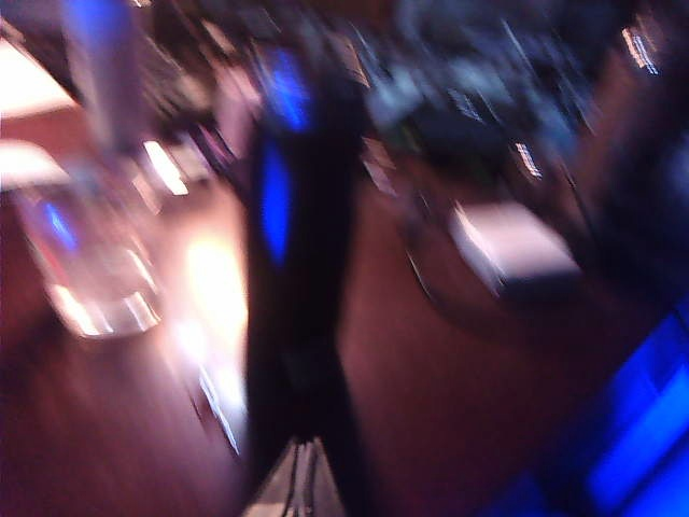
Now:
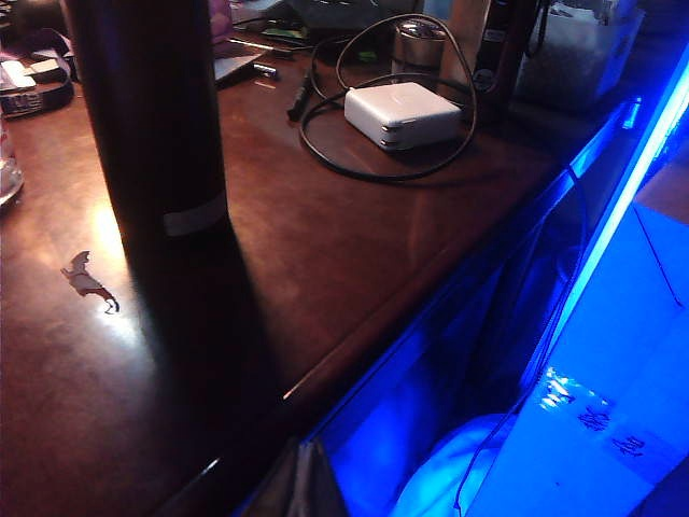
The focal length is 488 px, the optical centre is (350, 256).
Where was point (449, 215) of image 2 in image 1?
[560, 394]
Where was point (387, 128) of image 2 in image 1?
[501, 279]
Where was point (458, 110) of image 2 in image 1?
[576, 267]
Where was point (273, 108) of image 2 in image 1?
[389, 230]
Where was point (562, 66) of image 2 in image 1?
out of view
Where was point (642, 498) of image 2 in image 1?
out of view
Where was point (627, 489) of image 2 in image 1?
out of view
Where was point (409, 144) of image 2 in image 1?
[521, 296]
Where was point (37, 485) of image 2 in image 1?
out of view
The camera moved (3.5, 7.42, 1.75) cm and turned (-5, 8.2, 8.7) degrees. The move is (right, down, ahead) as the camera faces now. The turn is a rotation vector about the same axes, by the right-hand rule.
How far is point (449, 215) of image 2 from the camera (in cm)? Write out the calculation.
Same point in image 1: (560, 394)
Lens distortion: small
With the camera's turn undone = (560, 394) rotated by (5, -8.2, -8.7) degrees = (493, 318)
Shift in y = 318 - 215 = 103 px
Pixels from centre = 318 - 256 = 62 px
Depth = (focal length · move down - pixels from centre · move ahead) / shift = (488 · 7.42 - 62 · 1.75) / 103 = (3620.96 - 108.5) / 103 = 3512.46 / 103 = 34.1 cm
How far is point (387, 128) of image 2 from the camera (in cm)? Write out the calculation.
Same point in image 1: (501, 279)
Lens distortion: small
With the camera's turn undone = (501, 279) rotated by (5, -8.2, -8.7) degrees = (426, 219)
Shift in y = 219 - 128 = 91 px
Pixels from centre = 219 - 256 = -37 px
Depth = (focal length · move down - pixels from centre · move ahead) / shift = (488 · 7.42 - (-37) · 1.75) / 91 = (3620.96 - (-64.75)) / 91 = 3685.71 / 91 = 40.5 cm
